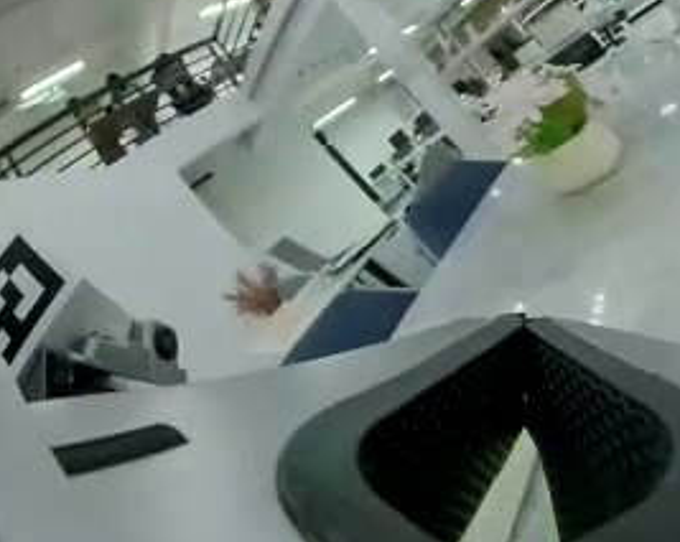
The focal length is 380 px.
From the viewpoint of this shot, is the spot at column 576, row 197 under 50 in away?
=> Yes
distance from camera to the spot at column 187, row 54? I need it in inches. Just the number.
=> 202.8
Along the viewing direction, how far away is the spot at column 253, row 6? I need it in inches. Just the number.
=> 169.4
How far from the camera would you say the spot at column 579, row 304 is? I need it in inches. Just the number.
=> 13.4
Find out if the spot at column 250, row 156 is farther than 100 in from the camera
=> Yes
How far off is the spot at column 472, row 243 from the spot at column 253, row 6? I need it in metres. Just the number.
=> 4.931
